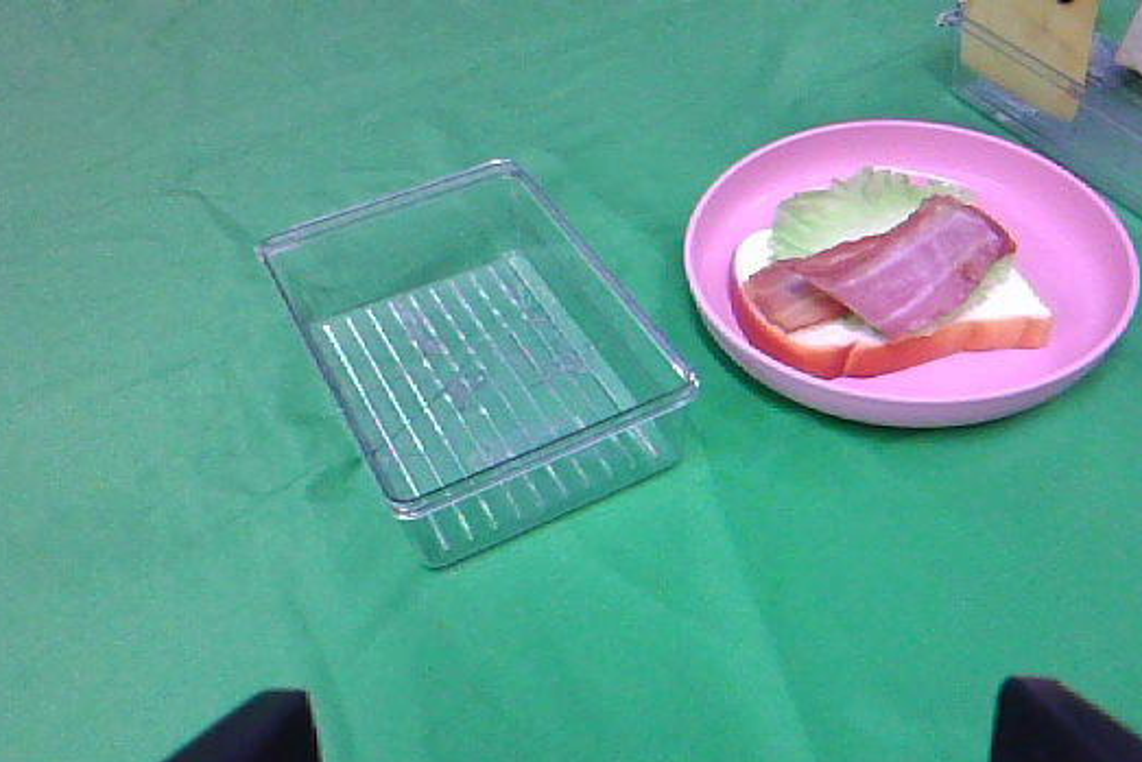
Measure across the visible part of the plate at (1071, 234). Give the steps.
Real span ≈ 20.7 cm
Opposite edges: (686, 274), (1138, 274)
Span in the image = 1138 − 686 = 452 px
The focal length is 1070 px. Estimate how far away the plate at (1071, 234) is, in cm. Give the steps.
Distance = focal length × real span ÷ span in the image = 1070 × 20.7 ÷ 452 = 49.0 cm
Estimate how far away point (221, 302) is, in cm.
55.3
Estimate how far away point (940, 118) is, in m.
0.640
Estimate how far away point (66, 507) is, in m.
0.467
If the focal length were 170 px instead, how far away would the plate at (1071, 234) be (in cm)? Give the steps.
Distance = focal length × real span ÷ span in the image = 170 × 20.7 ÷ 452 = 7.8 cm
